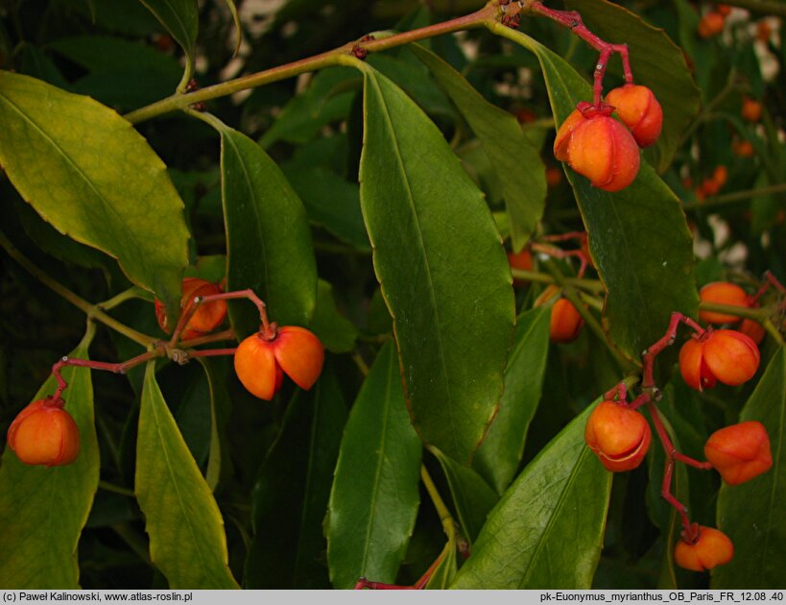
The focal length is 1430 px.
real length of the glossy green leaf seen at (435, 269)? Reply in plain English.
Looks like 6.9 cm.
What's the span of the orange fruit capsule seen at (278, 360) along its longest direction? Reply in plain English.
Maybe 1.6 cm.
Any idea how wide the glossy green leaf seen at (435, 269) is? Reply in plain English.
2.2 cm or so.
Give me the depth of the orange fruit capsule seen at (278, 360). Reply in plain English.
Roughly 25.3 cm from the viewpoint.
